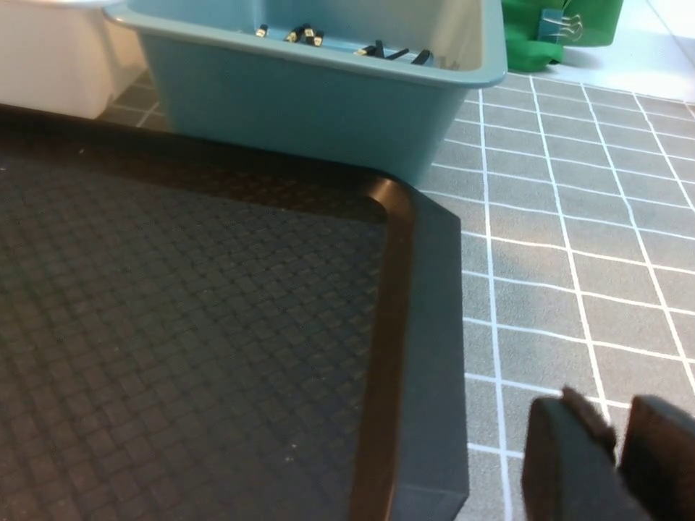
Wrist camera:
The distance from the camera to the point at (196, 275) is 13.5 inches.
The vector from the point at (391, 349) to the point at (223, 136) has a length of 8.4 inches.
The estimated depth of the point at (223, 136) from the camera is 17.5 inches.
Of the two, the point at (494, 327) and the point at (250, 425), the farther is the point at (494, 327).
